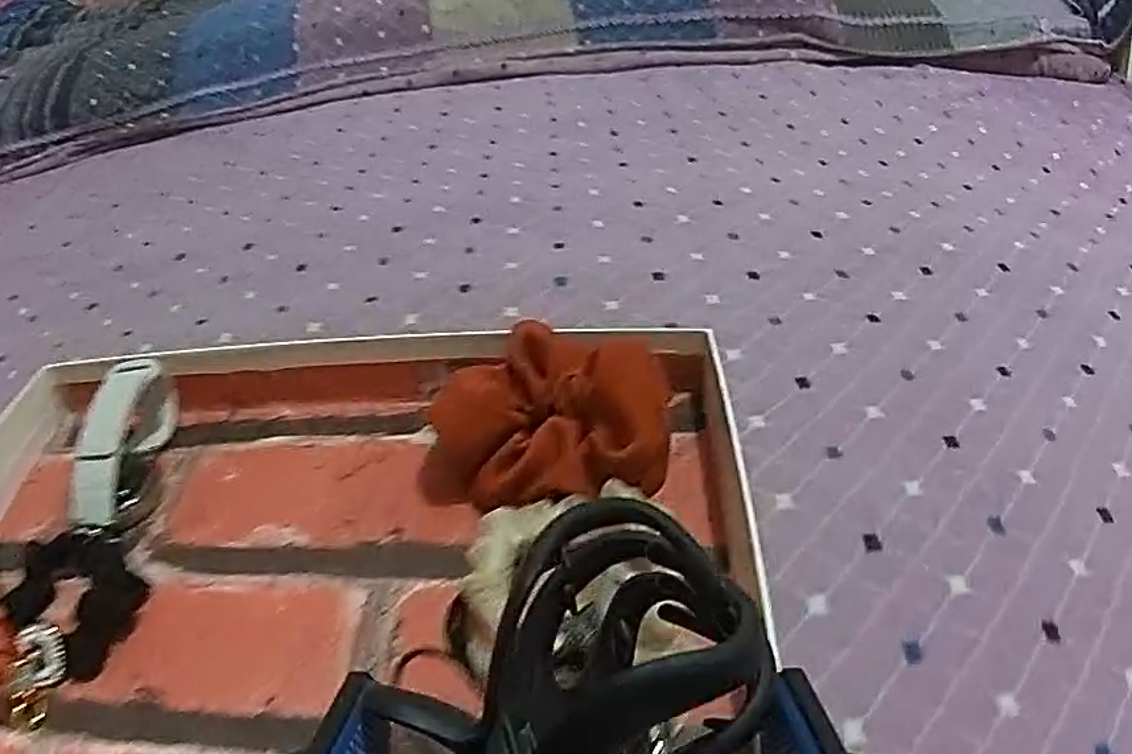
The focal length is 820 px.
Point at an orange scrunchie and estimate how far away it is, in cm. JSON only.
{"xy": [563, 417], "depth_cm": 30.0}
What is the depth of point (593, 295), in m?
0.428
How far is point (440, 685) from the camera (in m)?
0.249
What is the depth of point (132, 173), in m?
0.750
